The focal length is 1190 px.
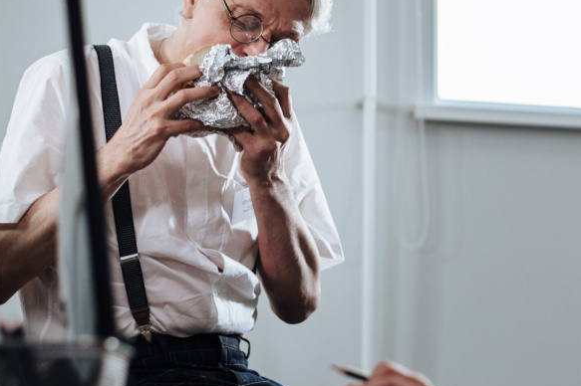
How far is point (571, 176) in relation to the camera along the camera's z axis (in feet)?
9.43

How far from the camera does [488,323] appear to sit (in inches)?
111

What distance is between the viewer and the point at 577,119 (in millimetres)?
2861

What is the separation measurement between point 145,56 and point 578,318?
4.47ft

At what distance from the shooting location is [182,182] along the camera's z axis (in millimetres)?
1894

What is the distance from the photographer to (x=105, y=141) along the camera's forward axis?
189 cm

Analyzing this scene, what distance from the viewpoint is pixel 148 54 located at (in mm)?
2010

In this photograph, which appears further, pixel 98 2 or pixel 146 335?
pixel 98 2

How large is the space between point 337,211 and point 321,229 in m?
0.58

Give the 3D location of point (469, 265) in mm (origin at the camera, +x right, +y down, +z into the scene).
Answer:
(426, 172, 2810)

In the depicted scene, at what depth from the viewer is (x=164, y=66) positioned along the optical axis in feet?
5.93

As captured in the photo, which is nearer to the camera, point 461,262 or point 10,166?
point 10,166

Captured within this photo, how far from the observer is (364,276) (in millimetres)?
2717

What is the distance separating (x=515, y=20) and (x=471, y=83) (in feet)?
0.69

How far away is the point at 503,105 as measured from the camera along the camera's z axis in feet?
9.46

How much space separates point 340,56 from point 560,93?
0.64 meters

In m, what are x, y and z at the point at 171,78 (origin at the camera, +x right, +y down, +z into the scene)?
(-0.18, -0.17, 1.78)

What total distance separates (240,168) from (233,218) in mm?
87

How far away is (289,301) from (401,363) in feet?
2.50

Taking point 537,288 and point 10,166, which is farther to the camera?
point 537,288

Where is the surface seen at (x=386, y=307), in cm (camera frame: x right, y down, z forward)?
(22, 27, 275)
